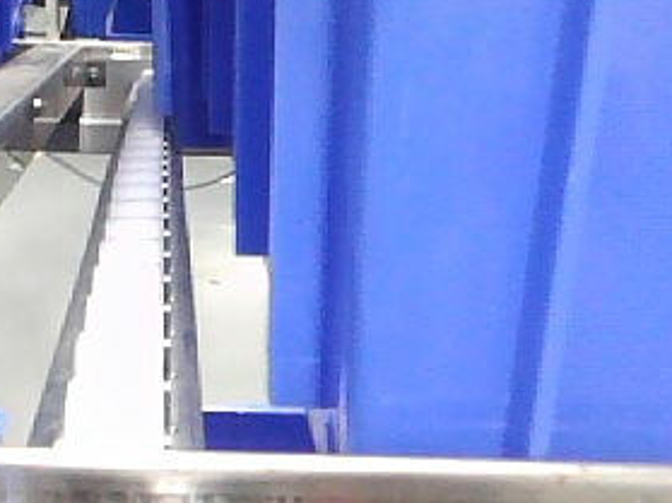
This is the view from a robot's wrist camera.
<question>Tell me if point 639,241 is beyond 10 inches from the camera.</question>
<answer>Nope</answer>
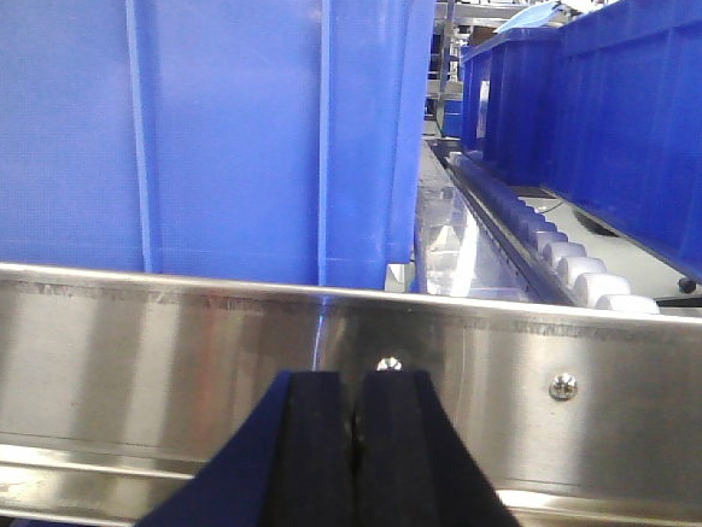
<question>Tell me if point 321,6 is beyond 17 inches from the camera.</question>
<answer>Nope</answer>
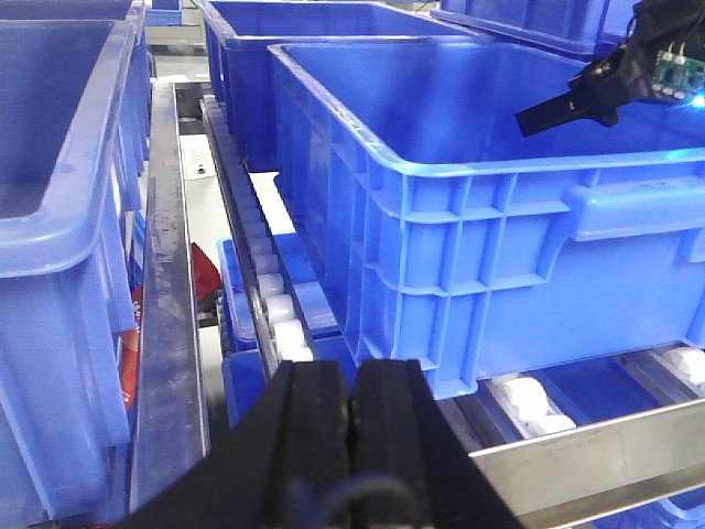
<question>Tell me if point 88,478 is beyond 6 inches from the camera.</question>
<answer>Yep</answer>
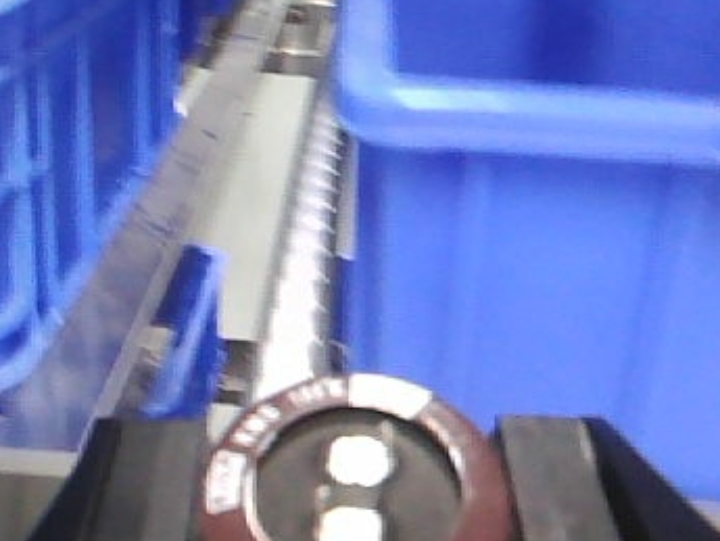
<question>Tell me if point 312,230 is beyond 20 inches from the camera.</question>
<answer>Yep</answer>
